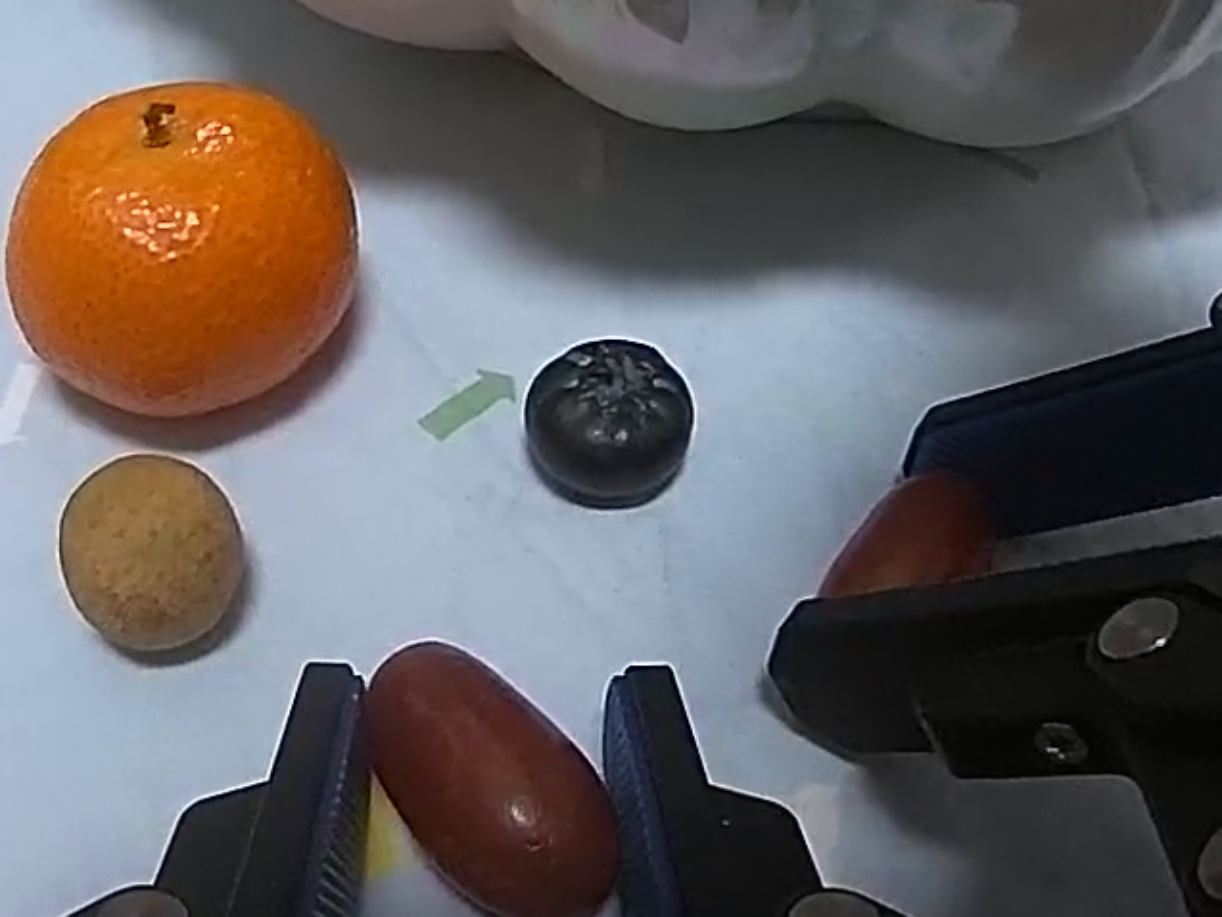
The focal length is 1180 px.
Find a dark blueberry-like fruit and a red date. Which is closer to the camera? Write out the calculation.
Dark blueberry-like fruit: pixel (611, 424), depth ≈ 14.1 cm
Red date: pixel (495, 789), depth ≈ 10.8 cm
Depths: 10.8 < 14.1
Closer to the camera: red date
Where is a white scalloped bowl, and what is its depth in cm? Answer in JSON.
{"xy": [693, 22], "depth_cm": 12.9}
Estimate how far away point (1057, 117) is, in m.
0.144
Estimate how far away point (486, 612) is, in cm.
13.7
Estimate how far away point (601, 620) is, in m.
0.136
